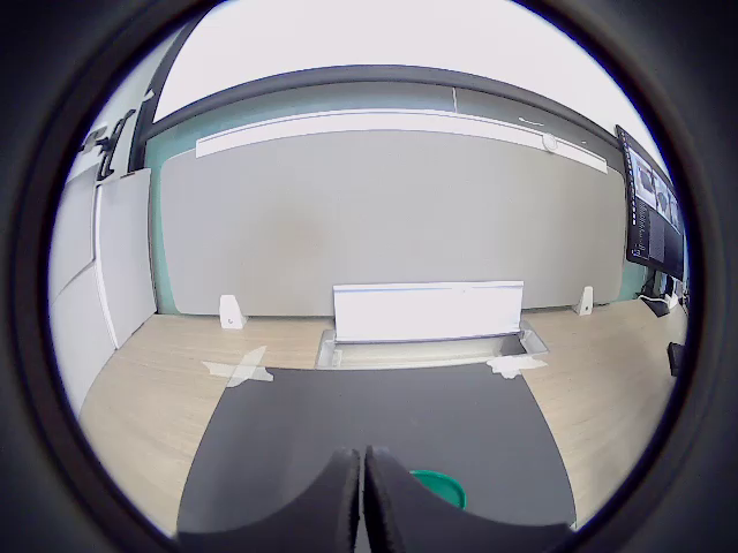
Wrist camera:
(1) Estimate the camera's range to the point at 550,243. I need it in meters. Digits only.
Solution: 0.477
(2) Distance to the point at 390,77 exceeds distance to the green lid @ 444,485 by how much in meters? Digits only.
Solution: 0.199
(3) What distance is the point at 566,413 from the camera at in meters? Digits only.
Solution: 0.285
(4) The green lid @ 444,485 from the point at 390,77, distance in meters? Digits only.
Solution: 0.564
(5) Does the point at 220,361 appear closer to the camera than the point at 577,474 in this picture? Yes or no?
Solution: no
